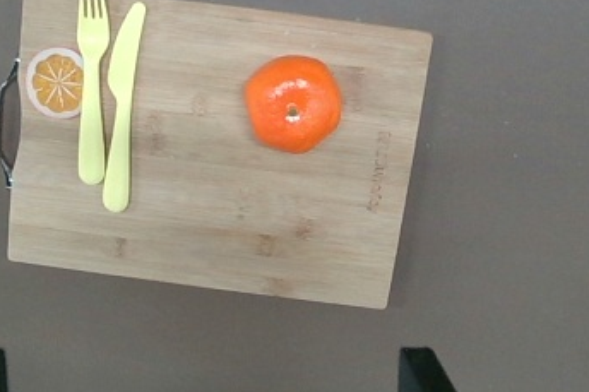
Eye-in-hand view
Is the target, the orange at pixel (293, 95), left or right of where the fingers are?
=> right
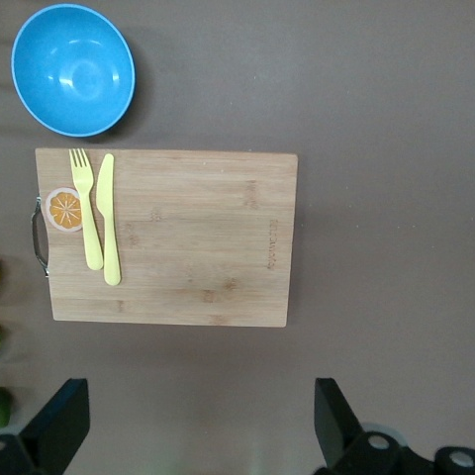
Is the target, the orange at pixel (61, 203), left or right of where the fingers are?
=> left
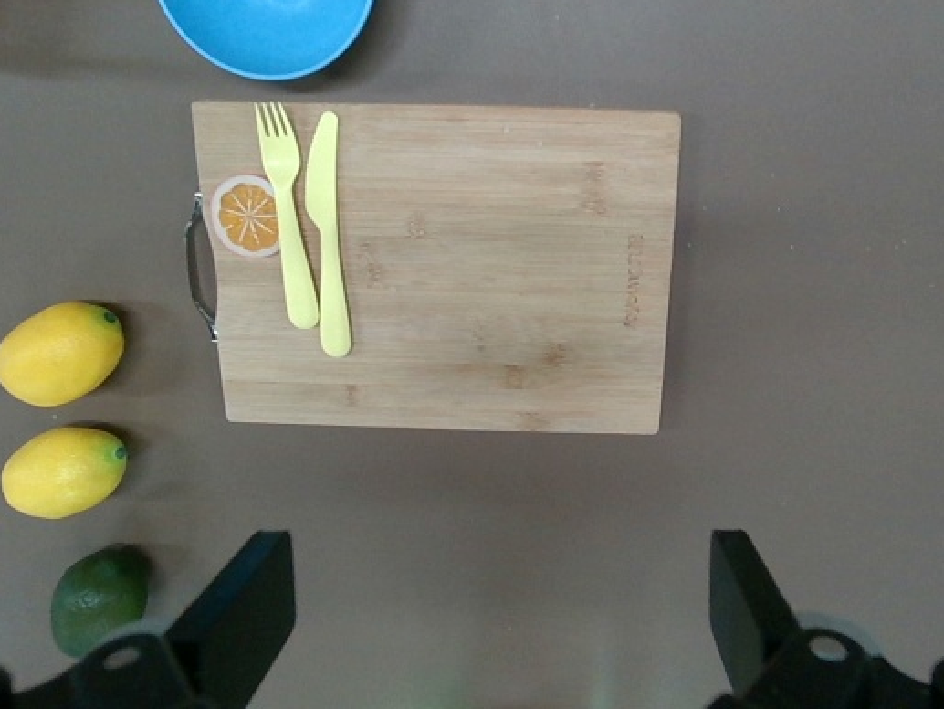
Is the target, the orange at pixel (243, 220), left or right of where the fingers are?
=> left
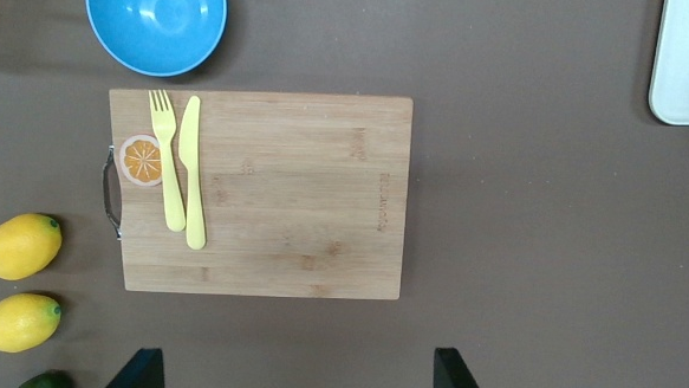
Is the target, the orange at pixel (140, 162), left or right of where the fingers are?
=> left
